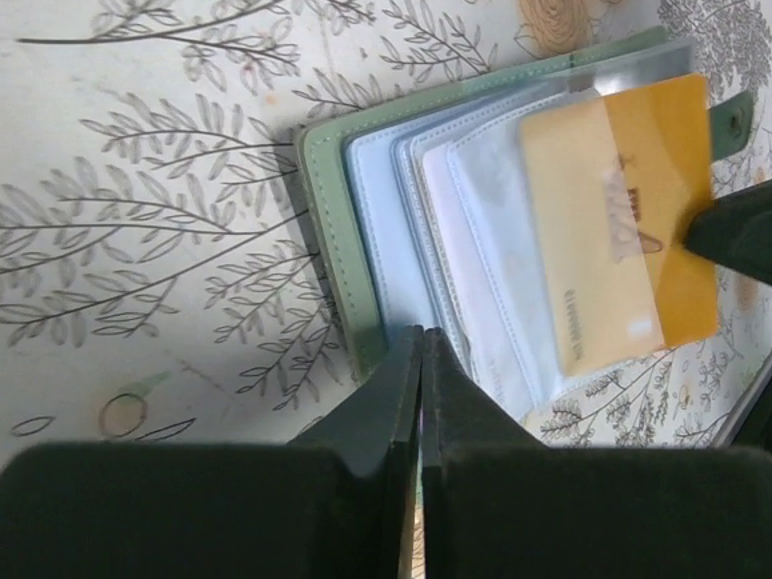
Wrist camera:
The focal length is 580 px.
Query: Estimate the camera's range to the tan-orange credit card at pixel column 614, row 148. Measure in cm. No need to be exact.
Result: Somewhere near 16 centimetres.
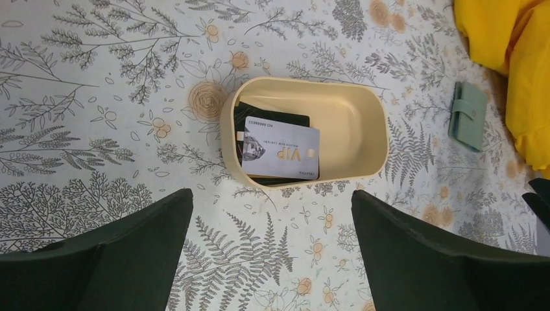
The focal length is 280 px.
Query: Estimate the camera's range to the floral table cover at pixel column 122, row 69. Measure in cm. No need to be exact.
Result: Somewhere near 23 centimetres.
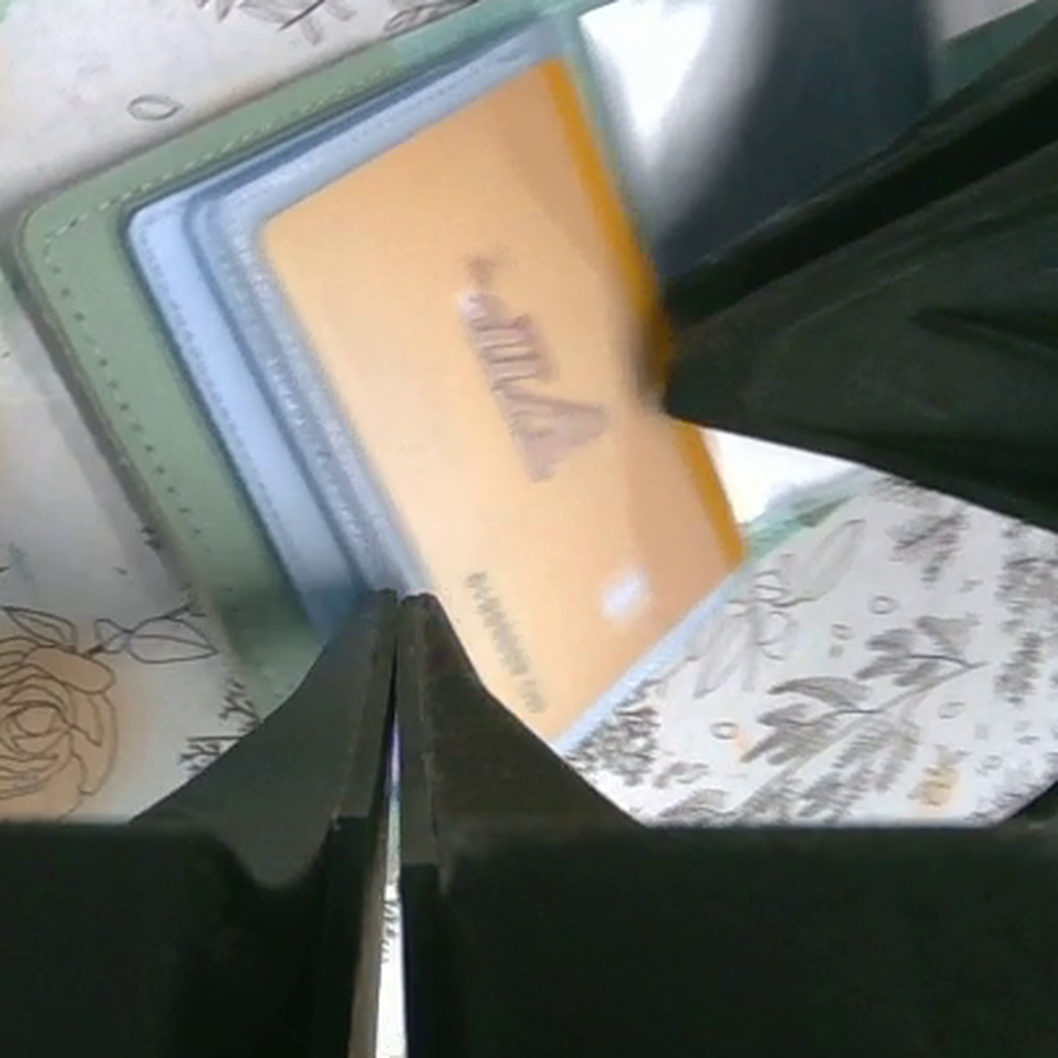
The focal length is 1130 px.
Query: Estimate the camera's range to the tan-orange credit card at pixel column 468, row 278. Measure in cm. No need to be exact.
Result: Somewhere near 15 centimetres.
